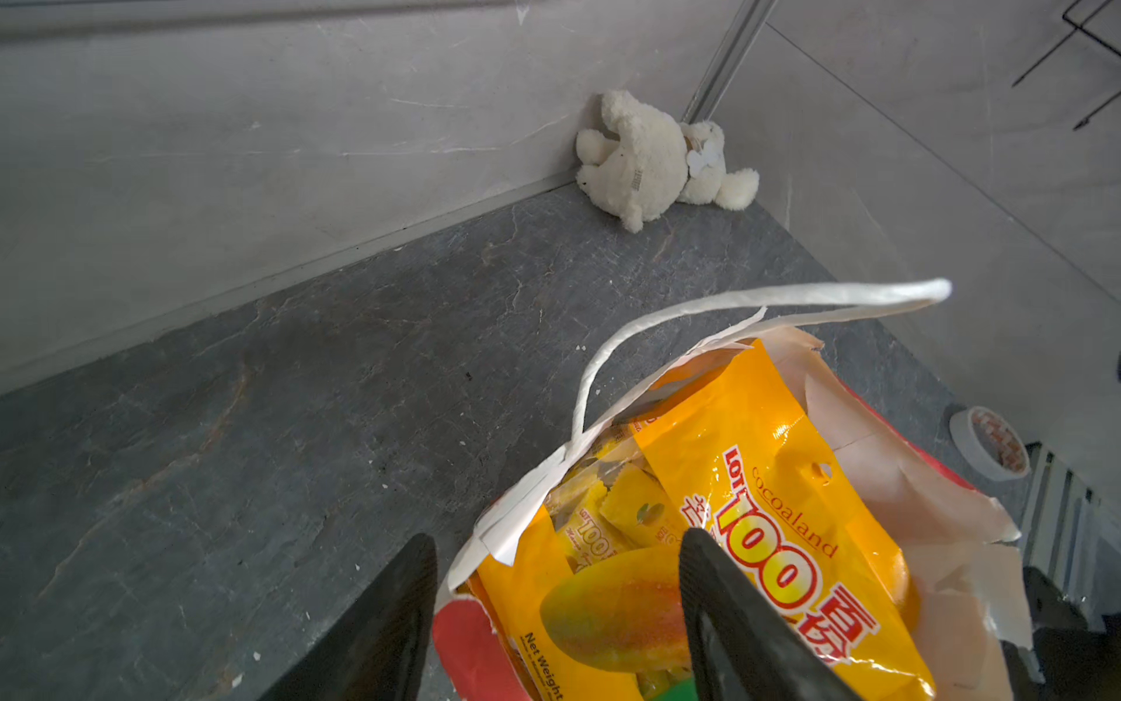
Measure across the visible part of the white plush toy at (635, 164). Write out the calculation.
Physical span ≈ 28.3 cm
Edge pixels: (576, 142), (746, 205)
Span in the image = √((746 − 576)² + (205 − 142)²) = 181 px
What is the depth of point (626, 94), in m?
0.510
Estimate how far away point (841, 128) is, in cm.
61.4
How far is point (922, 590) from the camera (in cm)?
18.0
